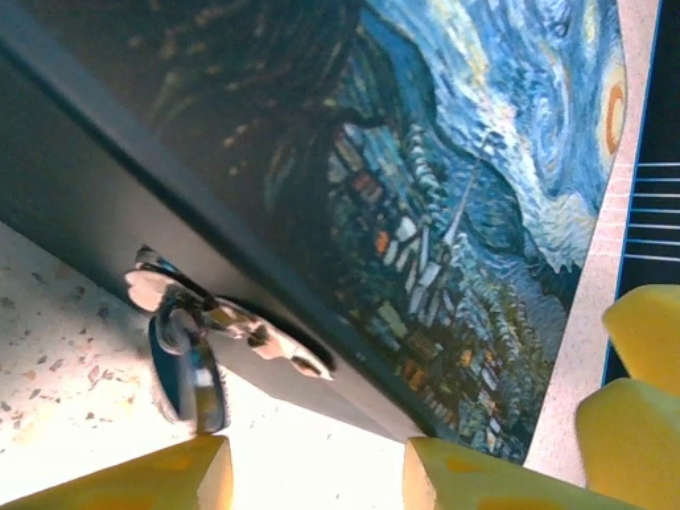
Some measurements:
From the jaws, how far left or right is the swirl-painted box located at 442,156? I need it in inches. right by 0.7in
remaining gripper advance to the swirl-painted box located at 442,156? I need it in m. 0.010m
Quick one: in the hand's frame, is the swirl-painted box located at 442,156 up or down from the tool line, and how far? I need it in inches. up by 2.1in
